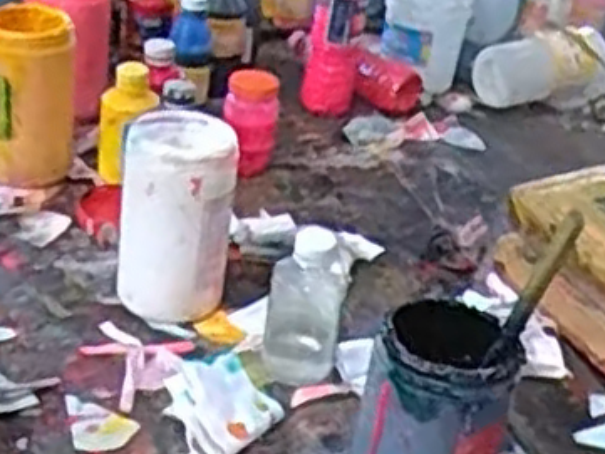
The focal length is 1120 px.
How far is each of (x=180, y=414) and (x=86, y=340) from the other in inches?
5.47

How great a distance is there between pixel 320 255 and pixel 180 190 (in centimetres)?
12.8

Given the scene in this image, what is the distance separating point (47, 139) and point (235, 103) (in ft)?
0.664

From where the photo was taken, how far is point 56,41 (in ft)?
3.593

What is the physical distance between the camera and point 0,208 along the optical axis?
3.671 feet

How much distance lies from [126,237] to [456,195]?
44.8 cm

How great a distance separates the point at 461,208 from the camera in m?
1.256

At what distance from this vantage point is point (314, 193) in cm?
124.5

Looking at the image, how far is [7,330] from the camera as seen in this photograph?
956 millimetres

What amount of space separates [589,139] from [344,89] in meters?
0.342

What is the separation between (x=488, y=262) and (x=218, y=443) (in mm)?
400

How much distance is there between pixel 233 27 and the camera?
1352mm

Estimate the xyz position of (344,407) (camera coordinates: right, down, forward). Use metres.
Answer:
(0.034, 0.148, 0.909)

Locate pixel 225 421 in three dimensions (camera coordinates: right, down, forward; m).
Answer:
(-0.059, 0.149, 0.850)

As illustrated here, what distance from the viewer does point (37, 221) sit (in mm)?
1111

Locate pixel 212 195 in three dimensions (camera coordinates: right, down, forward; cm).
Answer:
(-7.5, -2.6, 92.8)

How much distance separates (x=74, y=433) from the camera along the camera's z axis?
2.801 feet

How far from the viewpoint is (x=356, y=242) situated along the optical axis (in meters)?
1.113
